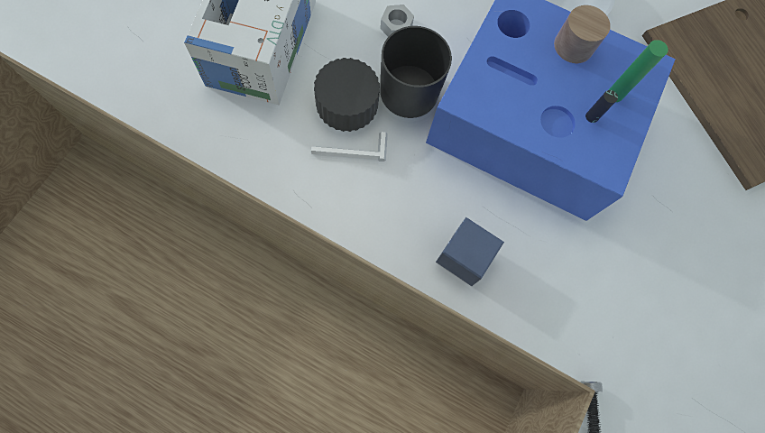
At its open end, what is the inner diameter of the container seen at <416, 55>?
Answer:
about 5.2 cm
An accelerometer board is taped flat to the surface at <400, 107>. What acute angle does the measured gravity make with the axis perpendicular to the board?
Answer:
about 87°
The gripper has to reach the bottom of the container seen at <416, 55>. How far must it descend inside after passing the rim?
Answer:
about 5.0 cm
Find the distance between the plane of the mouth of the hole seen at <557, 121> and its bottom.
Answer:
about 0.5 cm
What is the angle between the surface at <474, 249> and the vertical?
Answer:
about 90°
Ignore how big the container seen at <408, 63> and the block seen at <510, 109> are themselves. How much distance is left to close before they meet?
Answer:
about 0.6 cm
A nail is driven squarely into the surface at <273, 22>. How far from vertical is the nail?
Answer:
about 0°
